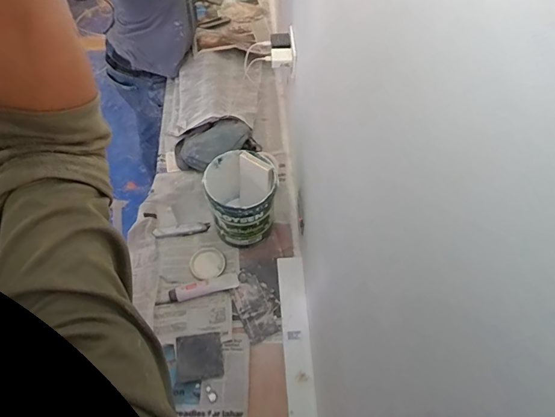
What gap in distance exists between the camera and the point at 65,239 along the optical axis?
0.25 metres

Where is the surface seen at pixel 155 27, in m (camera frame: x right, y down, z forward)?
(-0.397, -0.586, 1.243)

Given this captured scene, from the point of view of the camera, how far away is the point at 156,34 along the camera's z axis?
1266 millimetres

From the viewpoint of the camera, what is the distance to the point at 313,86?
959 millimetres

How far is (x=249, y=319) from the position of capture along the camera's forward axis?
98.6 cm

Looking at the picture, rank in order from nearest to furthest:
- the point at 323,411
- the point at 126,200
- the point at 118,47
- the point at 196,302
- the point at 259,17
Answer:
the point at 323,411 < the point at 196,302 < the point at 118,47 < the point at 259,17 < the point at 126,200

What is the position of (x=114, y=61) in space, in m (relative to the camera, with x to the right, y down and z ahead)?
(-0.598, -0.536, 1.404)

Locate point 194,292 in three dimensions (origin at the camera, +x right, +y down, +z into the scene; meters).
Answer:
(-0.217, 0.219, 1.000)

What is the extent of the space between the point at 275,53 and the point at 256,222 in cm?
46.1

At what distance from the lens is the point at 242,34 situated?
1.62 metres

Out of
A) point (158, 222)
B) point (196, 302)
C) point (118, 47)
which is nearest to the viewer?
point (196, 302)

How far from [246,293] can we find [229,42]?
97.2cm

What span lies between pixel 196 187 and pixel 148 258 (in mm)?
258

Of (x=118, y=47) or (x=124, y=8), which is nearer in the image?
(x=124, y=8)

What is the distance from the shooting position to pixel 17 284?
228mm

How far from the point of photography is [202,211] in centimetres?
118.2

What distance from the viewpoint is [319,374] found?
90.0 cm

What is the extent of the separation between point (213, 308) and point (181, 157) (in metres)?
0.49

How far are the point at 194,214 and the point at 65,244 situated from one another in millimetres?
931

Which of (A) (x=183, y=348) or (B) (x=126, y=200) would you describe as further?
(B) (x=126, y=200)

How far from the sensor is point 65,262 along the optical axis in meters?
0.24

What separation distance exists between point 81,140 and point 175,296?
76.4 cm

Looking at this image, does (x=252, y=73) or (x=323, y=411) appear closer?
(x=323, y=411)
